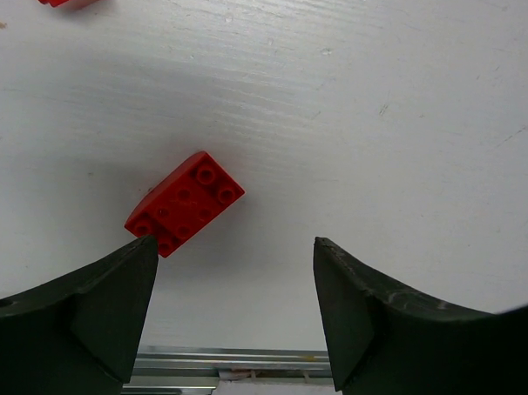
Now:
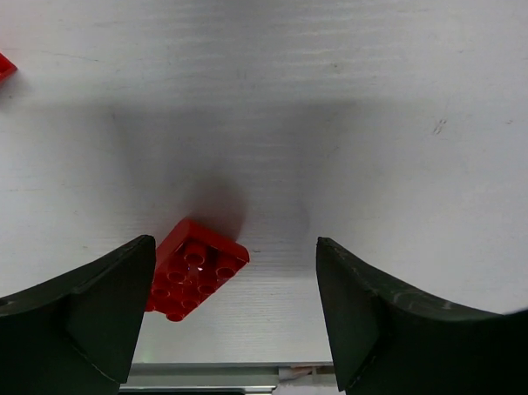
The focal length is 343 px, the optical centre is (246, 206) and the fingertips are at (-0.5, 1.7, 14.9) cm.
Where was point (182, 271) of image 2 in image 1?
[190, 189]
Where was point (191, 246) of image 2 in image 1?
[204, 166]
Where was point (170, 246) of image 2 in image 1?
[181, 171]
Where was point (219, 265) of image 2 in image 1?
[222, 188]
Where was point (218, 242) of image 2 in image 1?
[225, 170]
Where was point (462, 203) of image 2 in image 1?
[393, 178]
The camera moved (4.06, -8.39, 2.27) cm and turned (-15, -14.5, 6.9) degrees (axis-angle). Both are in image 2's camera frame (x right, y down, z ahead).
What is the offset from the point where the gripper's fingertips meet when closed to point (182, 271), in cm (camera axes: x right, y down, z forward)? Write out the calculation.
In image 1: (190, 189)
Lens distortion: small
Corrected for the turn = (190, 189) rotated by (15, 14.5, -6.9) degrees = (270, 98)
Disparity in y = 98 − 271 = -173 px
Pixels from centre = 98 − 206 = -108 px
Depth = (focal length × move down − pixels from centre × move ahead) ÷ disparity = (343 × (-8.39) − (-108) × 2.27) ÷ (-173) = (-2877.77 − (-245.16)) ÷ (-173) = -2632.61 ÷ (-173) = 15.2 cm
Right of the camera = (x − centre x) × depth ÷ focal length = (182 − 246) × 15.2 ÷ 343 = -2.8 cm
Down from the camera = (y − centre y) × depth ÷ focal length = (271 − 206) × 15.2 ÷ 343 = 2.9 cm
Offset = (right, down, depth) − fingertips = (-2.8, 2.9, 15.2) − (-0.5, 1.7, 14.9) = (-2.3, 1.2, 0.3) cm
Between the fingers? maybe
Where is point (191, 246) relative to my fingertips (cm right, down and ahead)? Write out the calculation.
In image 1: (204, 166)
Lens distortion: small
Corrected for the turn = (204, 166) rotated by (15, 14.5, -6.9) degrees = (281, 70)
Disparity in y = 70 − 246 = -176 px
Pixels from centre = 70 − 206 = -136 px
Depth = (focal length × move down − pixels from centre × move ahead) ÷ disparity = (343 × (-8.39) − (-136) × 2.27) ÷ (-176) = (-2877.77 − (-308.72)) ÷ (-176) = -2569.05 ÷ (-176) = 14.6 cm
Right of the camera = (x − centre x) × depth ÷ focal length = (191 − 246) × 14.6 ÷ 343 = -2.3 cm
Down from the camera = (y − centre y) × depth ÷ focal length = (246 − 206) × 14.6 ÷ 343 = 1.7 cm
Offset = (right, down, depth) − fingertips = (-2.3, 1.7, 14.6) − (-0.5, 1.7, 14.9) = (-1.8, 0.0, -0.3) cm
Between the fingers? yes
